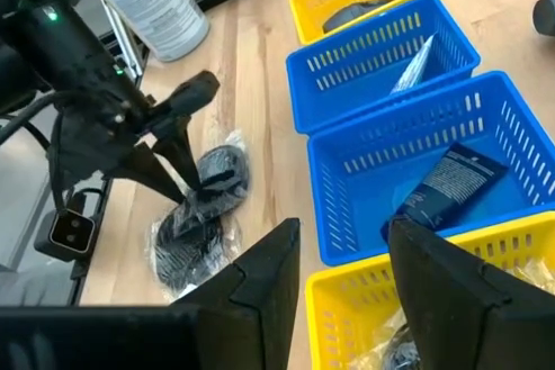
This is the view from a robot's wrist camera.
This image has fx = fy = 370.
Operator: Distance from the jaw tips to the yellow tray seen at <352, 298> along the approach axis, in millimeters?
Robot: 97 millimeters
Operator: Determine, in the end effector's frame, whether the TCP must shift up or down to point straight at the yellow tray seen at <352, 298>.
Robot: down
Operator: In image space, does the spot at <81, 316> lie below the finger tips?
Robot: yes
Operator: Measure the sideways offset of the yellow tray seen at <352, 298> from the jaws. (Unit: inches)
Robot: 0.7 inches right
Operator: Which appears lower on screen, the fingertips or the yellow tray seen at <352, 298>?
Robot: the yellow tray seen at <352, 298>
